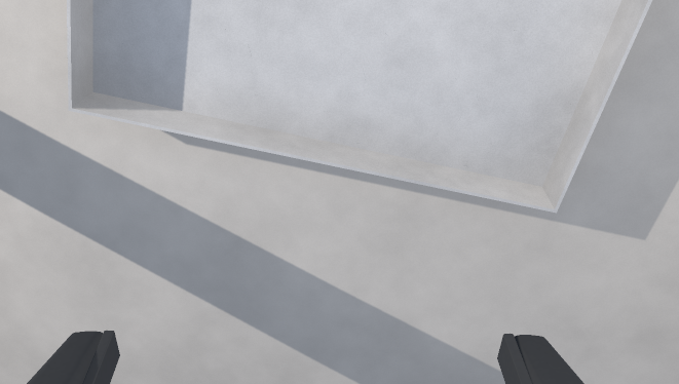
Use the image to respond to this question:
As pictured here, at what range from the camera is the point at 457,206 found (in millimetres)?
406

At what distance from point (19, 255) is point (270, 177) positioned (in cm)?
20.6

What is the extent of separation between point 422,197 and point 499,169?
5.2cm

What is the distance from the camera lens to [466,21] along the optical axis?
0.35 metres

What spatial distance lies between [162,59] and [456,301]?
0.864 ft

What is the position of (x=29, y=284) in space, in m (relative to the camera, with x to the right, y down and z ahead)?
(-0.239, 0.072, 0.455)

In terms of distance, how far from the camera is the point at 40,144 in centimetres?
39.9

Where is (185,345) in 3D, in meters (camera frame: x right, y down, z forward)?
(-0.124, 0.123, 0.475)

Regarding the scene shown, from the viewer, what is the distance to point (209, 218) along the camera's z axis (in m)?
0.42

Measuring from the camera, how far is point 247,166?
0.40 metres

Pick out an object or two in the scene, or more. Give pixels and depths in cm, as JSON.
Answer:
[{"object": "tray", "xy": [366, 64], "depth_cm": 36.2}]

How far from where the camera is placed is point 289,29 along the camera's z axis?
1.162 feet

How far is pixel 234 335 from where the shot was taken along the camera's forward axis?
1.534ft

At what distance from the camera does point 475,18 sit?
0.35 metres

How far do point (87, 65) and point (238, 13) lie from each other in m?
0.10
